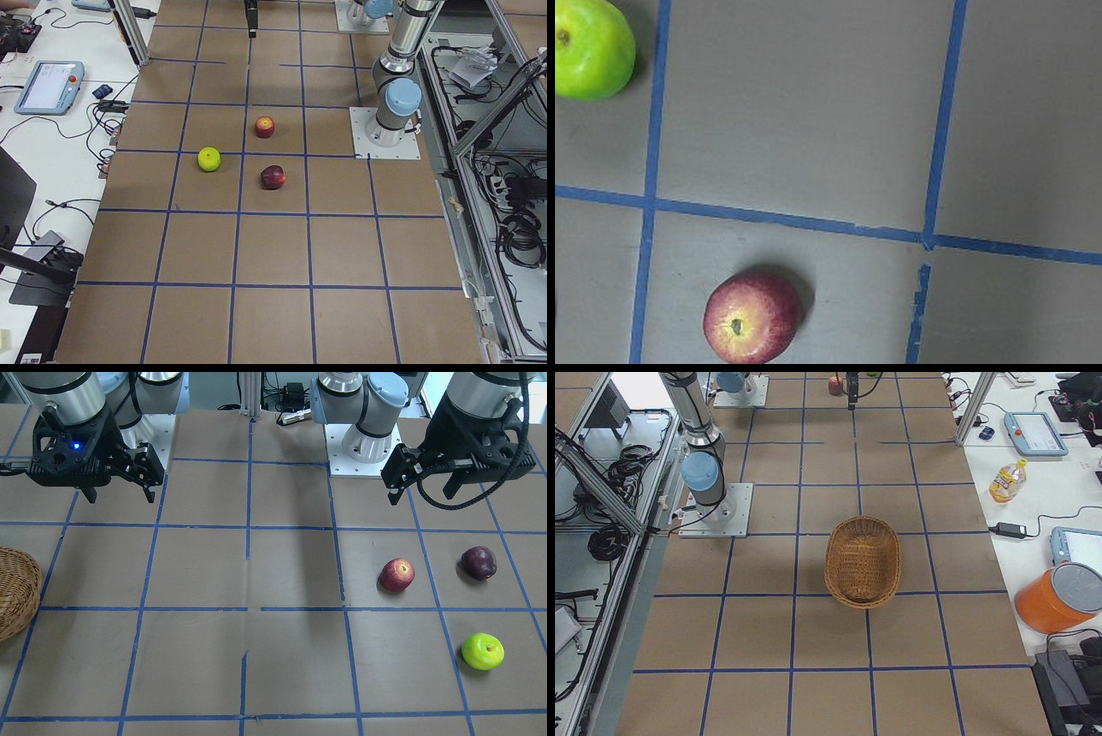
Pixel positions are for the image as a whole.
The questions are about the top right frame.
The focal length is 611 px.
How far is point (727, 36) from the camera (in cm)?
50.1
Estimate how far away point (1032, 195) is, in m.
0.509
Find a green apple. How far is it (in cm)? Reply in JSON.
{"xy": [576, 42], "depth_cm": 44.2}
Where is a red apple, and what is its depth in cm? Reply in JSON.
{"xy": [752, 319], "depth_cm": 46.9}
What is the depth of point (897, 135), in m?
0.506
